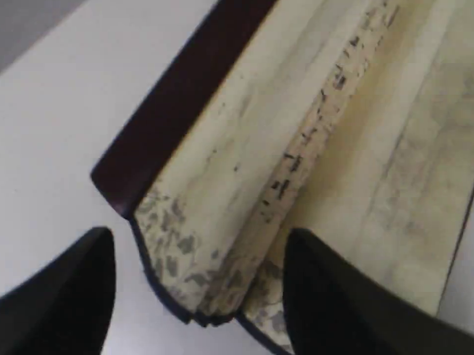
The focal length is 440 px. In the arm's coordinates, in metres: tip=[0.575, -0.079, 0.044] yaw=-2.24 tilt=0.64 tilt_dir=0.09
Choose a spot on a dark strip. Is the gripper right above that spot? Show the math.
Dark strip: pixel (132, 163)
Going straight down, the gripper lands at: (230, 253)
Gap right in the picture ≈ -0.055 m
Gap up in the picture ≈ 0.031 m
Picture right, in the arm's axes = (cos(yaw), sin(yaw)) = (cos(-2.24), sin(-2.24)) = (-0.620, -0.784)
Picture up, in the arm's axes = (-sin(yaw), cos(yaw)) = (0.784, -0.620)
Move = gap right × picture right + gap up × picture up = -0.055 × (-0.620, -0.784) + 0.031 × (0.784, -0.620) = (0.058, 0.024) m
Goal = tip + move = (0.575, -0.079) + (0.058, 0.024) = (0.633, -0.055) m
Distance to move = √(0.058² + 0.024²) = 0.063 m
Lined up (within 0.02 m)? 0.063 ≥ 0.02, so no
